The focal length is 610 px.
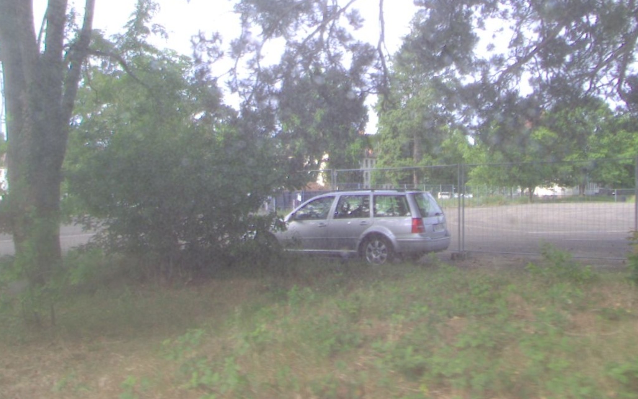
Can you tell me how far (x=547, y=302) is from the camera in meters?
6.12

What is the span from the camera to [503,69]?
1186cm

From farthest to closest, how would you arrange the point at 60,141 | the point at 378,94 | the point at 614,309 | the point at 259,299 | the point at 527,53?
1. the point at 527,53
2. the point at 378,94
3. the point at 60,141
4. the point at 259,299
5. the point at 614,309

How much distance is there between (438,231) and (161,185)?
5446mm

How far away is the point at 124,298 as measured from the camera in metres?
7.93

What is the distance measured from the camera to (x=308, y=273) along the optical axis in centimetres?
905

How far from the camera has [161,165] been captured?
8.32 metres

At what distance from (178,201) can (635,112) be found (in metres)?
8.12

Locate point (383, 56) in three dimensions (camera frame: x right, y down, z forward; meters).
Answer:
(0.98, -2.09, 9.23)

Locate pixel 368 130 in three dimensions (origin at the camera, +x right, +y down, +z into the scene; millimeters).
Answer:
(873, -1173, 10801)

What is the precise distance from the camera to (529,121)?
12.4 m

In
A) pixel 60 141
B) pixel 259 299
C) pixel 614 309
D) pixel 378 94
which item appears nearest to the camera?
pixel 614 309

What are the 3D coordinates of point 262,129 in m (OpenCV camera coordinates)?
(-0.80, -0.95, 8.57)

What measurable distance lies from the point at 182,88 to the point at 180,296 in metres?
3.90

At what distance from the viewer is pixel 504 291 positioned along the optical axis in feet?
24.0

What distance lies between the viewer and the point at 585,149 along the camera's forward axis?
40.4 ft

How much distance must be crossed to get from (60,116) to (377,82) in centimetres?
484

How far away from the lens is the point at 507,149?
38.2 feet

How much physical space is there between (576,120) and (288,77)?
6.85 metres

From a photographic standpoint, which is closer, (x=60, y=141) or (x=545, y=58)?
(x=60, y=141)

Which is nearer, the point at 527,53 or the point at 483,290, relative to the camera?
the point at 483,290

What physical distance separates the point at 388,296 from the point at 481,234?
555 inches

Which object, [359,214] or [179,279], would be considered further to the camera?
[359,214]
